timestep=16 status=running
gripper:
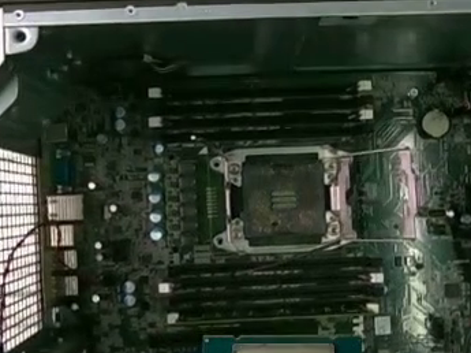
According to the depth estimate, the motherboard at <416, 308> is 15 in from the camera.
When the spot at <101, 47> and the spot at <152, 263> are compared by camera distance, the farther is the spot at <152, 263>.
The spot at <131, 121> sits 16 in from the camera.
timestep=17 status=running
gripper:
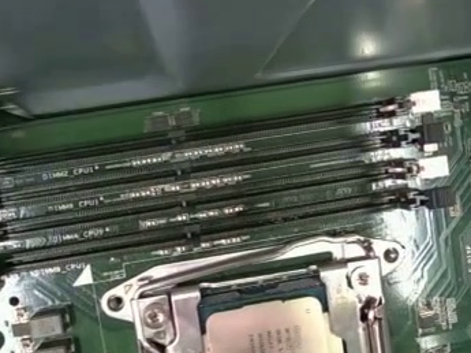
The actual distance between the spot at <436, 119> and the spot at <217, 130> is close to 3 in.
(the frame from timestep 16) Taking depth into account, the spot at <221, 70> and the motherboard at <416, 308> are 9 in apart.
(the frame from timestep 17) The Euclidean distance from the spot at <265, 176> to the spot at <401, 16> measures 3 in.
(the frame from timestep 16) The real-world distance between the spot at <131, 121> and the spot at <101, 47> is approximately 3 in.
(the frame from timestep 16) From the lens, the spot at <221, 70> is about 15 in away.
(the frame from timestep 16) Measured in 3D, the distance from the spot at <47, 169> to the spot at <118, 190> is 2 in.
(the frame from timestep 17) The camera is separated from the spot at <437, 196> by 7 in.
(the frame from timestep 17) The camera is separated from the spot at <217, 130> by 7 in.
